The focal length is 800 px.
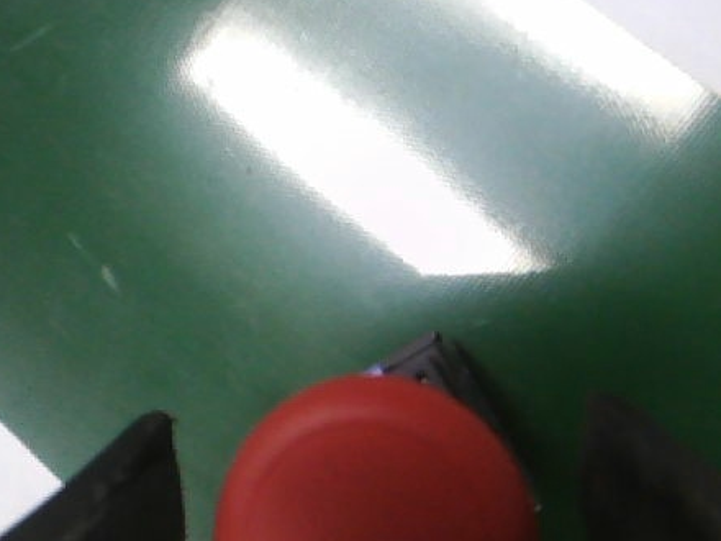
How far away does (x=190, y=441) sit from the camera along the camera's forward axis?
0.576 ft

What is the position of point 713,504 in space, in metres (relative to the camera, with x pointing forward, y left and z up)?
(0.083, -0.036, -0.024)

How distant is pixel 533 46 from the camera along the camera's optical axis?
0.548 feet

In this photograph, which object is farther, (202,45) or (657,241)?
(202,45)

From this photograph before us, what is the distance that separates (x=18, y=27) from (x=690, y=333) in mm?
163

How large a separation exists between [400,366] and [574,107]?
0.064 meters

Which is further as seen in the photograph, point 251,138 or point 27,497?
point 27,497

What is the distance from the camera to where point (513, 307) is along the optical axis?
165 mm

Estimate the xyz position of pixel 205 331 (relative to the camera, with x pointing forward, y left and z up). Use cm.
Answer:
(17.6, 3.4, -1.3)

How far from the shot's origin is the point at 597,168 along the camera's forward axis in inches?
6.43

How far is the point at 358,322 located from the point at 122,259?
0.181 feet

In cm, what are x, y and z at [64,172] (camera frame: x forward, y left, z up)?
(18.5, 6.7, 2.2)

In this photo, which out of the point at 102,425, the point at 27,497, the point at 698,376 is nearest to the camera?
the point at 698,376

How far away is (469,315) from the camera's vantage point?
0.166 metres

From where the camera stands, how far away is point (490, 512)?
10.2cm

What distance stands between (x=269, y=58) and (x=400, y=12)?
0.100ft

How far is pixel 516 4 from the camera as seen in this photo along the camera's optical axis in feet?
0.551

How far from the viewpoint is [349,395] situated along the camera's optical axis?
0.354 feet

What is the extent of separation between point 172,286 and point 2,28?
7.4 cm

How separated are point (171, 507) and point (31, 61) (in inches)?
4.90

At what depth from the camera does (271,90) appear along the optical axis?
0.177 m

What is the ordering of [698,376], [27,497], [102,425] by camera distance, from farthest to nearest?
[27,497] → [102,425] → [698,376]
